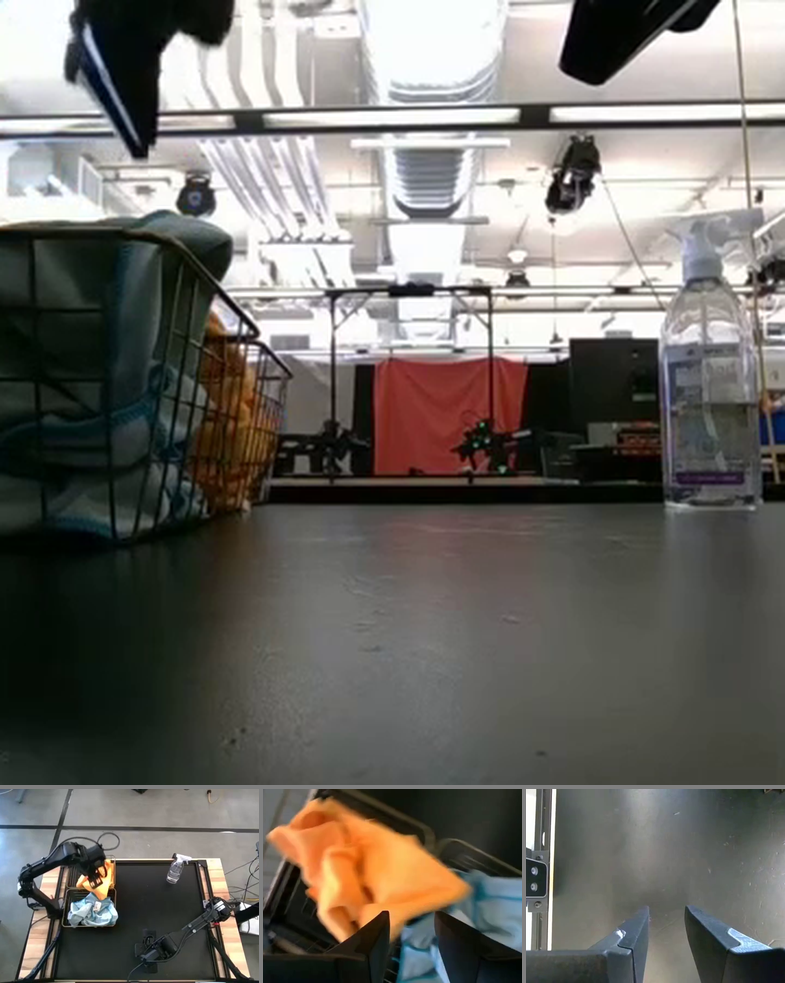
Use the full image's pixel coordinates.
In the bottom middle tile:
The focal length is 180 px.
**Which way should the end effector shift to line up with the orange cloth @ (x=374, y=880), left or right? Tell me briefly.**
From what I can see, left.

**What is the projected distance from the fingertips to the orange cloth @ (x=374, y=880) along the approach direction, in centimeters? A rough figure will do. Tell me briefly.**
13 centimetres ahead.

